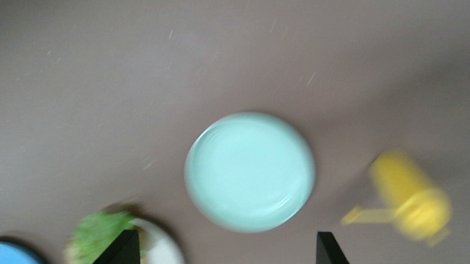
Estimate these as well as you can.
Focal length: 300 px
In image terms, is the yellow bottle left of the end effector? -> no
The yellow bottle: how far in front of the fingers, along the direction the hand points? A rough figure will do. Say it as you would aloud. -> seventeen centimetres
